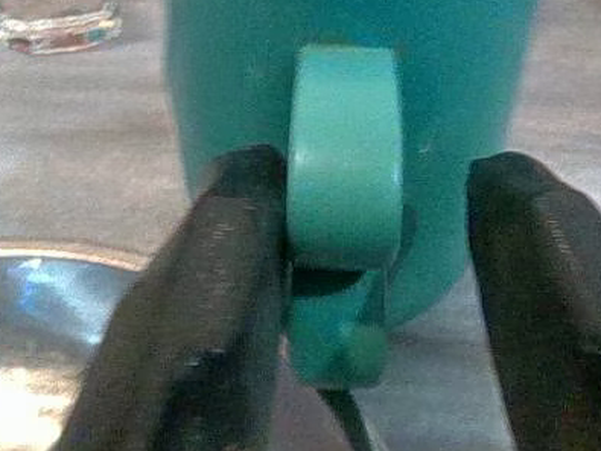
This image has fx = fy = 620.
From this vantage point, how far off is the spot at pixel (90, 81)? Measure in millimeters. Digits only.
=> 264
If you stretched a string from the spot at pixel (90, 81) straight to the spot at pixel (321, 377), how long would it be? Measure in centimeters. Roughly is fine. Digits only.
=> 20
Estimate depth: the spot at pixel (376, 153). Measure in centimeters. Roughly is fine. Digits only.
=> 8
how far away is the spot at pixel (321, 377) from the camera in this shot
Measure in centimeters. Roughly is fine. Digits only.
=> 10
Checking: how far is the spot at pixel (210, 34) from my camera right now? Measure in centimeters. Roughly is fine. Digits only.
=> 11
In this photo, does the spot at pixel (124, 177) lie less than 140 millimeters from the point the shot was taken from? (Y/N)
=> N
